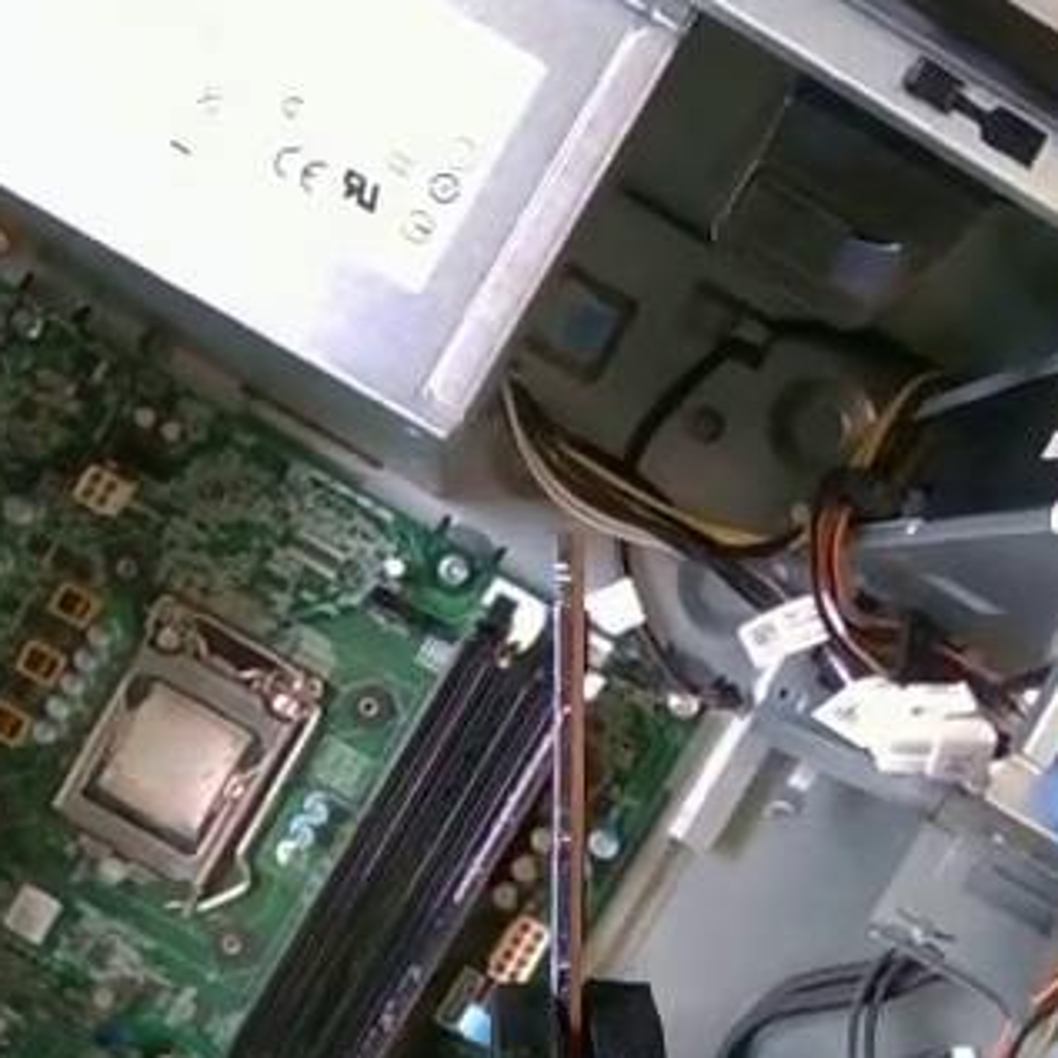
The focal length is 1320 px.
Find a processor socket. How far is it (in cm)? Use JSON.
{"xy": [208, 715], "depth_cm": 35.1}
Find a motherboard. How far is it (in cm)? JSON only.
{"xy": [58, 832], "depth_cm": 35.7}
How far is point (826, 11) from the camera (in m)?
0.204
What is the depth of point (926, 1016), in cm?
38.1
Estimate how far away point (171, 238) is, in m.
0.211
